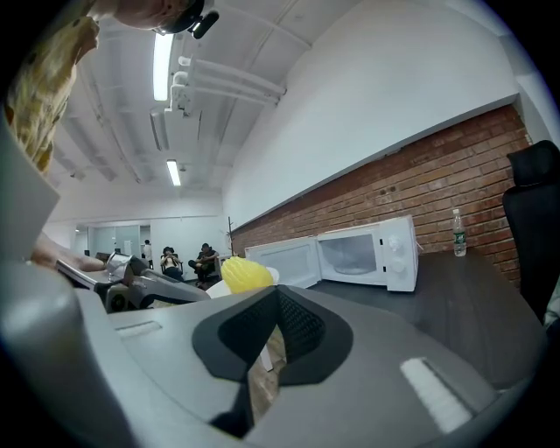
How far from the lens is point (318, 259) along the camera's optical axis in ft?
2.147

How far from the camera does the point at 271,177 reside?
167.4 centimetres

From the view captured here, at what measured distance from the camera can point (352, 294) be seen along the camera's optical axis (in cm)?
44.2

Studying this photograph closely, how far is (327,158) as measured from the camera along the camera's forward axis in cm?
96.2

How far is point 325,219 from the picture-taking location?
3.920ft

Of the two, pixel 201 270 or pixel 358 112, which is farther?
pixel 201 270

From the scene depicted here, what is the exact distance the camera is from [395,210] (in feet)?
2.285

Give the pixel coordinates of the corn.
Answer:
(245,273)

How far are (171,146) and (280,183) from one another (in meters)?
2.043

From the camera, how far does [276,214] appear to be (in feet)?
6.214

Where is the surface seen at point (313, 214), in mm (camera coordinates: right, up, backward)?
(335, 70, -1311)

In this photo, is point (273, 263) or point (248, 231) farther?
point (248, 231)

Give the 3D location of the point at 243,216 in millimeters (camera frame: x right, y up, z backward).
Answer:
(-768, 108, -2693)

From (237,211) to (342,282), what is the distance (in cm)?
282.6

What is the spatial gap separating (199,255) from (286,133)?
3.859 m

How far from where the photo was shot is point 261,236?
2.343 meters

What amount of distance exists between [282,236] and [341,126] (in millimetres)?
1423

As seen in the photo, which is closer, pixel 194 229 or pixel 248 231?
pixel 248 231
